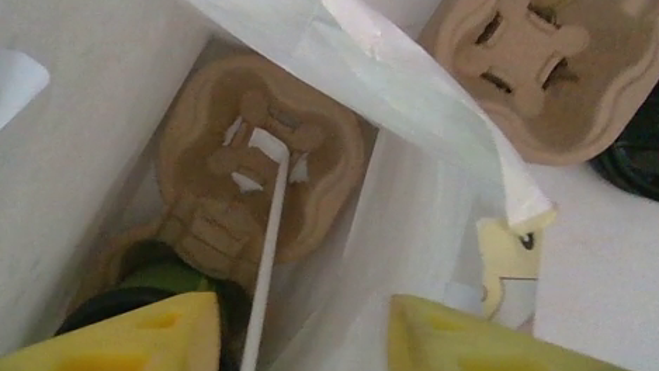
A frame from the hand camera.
Question: Is the carrier at pixel 257,151 leftward or rightward of the gripper?
Answer: left

Question: What depth would a depth sensor at the camera report for the carrier at pixel 257,151 in inches? No need to be exact.
Answer: 13

